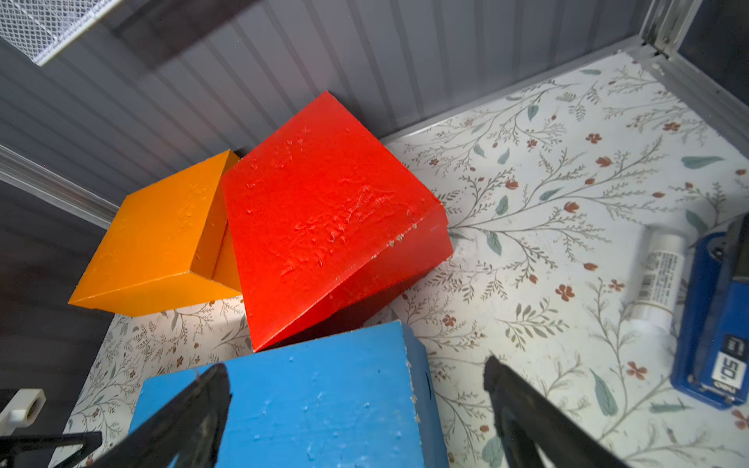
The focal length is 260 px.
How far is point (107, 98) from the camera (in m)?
0.47
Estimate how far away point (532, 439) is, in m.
0.08
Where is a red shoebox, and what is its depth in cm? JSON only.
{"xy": [339, 225], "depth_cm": 31.5}
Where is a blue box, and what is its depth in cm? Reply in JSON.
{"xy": [334, 402], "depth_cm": 22.1}
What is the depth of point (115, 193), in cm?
67.0
